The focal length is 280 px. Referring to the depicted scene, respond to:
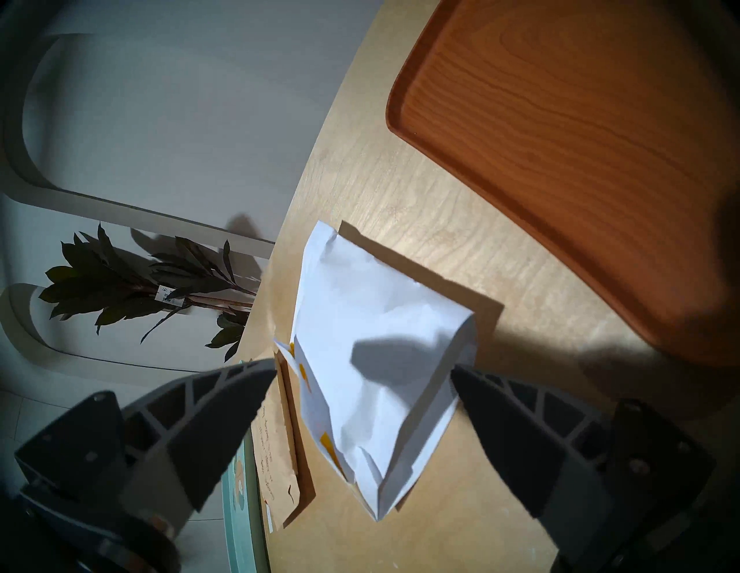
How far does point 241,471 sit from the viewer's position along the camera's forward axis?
400 millimetres

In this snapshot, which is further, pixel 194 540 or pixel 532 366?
pixel 194 540

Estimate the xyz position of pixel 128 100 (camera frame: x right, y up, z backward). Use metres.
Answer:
(-1.042, 0.812, -0.974)

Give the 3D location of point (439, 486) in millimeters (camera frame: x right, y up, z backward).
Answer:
(32, -88, -113)

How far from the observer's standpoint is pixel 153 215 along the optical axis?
1.298m

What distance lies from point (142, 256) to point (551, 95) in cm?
165.0

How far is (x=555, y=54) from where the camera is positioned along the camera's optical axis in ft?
0.311

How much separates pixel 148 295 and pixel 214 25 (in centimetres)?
118.4

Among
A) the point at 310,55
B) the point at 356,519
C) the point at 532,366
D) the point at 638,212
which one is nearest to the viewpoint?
the point at 638,212

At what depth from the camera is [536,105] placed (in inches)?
4.03

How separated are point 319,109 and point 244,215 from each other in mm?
673

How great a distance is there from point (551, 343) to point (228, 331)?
55.68 inches

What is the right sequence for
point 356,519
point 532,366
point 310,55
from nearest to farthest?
1. point 532,366
2. point 356,519
3. point 310,55

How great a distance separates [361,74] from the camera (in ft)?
0.918

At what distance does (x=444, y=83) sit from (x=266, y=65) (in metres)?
1.190

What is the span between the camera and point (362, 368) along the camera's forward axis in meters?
0.128

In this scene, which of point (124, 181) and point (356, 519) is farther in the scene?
point (124, 181)

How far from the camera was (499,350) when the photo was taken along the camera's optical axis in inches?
4.13

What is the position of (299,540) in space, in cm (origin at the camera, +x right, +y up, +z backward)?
(-6.0, -22.7, -21.5)

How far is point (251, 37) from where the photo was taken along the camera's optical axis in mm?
891

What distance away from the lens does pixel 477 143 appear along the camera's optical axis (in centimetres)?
12.8

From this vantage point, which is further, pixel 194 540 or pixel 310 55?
pixel 194 540

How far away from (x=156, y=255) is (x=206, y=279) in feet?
0.838
